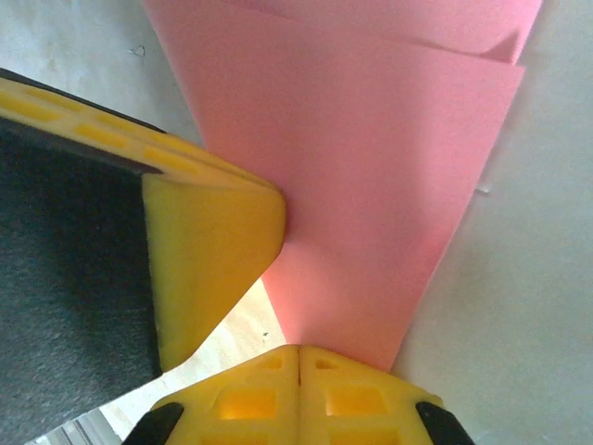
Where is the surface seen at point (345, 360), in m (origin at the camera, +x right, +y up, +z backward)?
(0.011, -0.029, -0.080)

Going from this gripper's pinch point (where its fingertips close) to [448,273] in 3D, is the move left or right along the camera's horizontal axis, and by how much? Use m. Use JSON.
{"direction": "right", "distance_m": 0.028}

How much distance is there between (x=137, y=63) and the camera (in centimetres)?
11.4

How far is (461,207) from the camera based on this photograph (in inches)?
2.54

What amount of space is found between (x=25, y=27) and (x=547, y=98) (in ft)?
0.651

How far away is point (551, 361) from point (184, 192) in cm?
6.6

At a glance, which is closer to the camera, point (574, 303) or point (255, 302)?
point (574, 303)

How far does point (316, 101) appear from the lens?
0.078 metres

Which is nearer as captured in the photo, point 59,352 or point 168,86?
point 59,352

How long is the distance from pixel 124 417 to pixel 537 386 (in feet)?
0.576

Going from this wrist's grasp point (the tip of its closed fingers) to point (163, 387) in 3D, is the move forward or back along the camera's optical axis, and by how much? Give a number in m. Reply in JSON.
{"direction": "forward", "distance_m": 0.049}

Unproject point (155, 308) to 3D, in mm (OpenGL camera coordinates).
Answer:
(-23, -13, -58)

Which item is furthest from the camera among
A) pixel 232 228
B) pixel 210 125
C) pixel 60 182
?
pixel 210 125

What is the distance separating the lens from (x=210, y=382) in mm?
71

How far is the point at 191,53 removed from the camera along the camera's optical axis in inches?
3.89

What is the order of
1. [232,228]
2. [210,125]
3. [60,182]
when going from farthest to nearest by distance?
[210,125] → [232,228] → [60,182]

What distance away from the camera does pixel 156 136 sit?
8.1 centimetres

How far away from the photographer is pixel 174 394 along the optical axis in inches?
2.63

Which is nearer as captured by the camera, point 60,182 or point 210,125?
point 60,182

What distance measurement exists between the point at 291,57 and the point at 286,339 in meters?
0.069

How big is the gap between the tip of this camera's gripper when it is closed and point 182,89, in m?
0.082

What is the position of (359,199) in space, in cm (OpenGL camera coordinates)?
(1.3, 0.6, -7.6)

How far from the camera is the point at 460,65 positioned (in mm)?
60

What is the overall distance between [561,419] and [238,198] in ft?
0.221

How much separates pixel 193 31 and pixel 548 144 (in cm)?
8.8

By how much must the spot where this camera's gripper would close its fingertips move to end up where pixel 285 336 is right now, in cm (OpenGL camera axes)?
(-0.4, 0.6, -0.4)

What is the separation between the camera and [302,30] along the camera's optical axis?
0.253 ft
